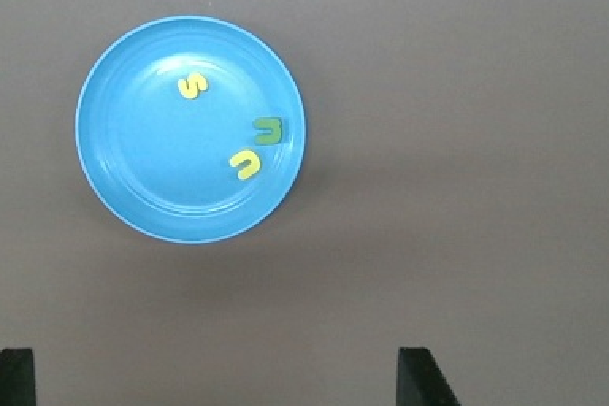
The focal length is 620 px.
Query: Which side would I find the blue plate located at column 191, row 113 on relative to my fingers, left or right?
Result: left
Query: Tell me the along-axis distance from the gripper's tips to the blue plate. Answer in millimeters.
Result: 383
